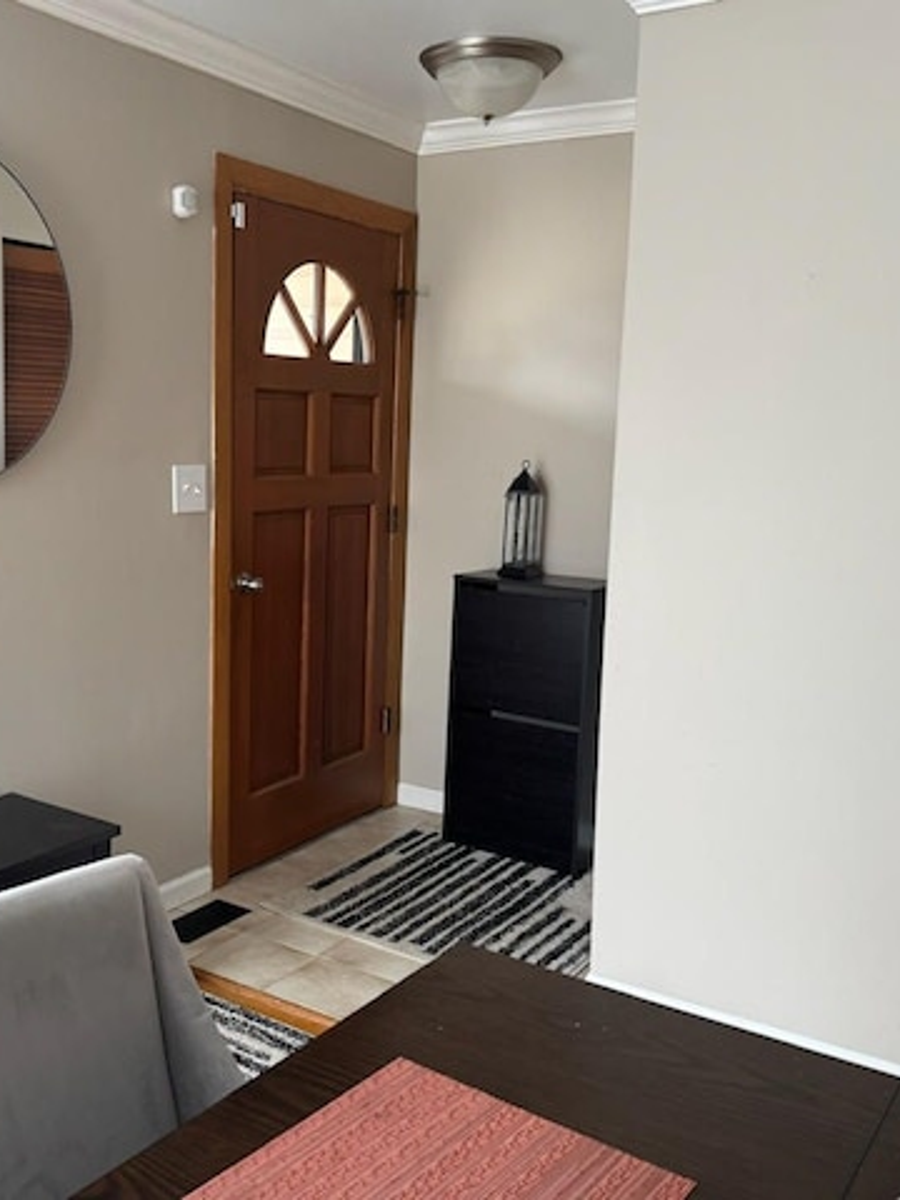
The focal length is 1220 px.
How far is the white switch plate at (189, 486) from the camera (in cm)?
323.8
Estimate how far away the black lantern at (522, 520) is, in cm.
380.7
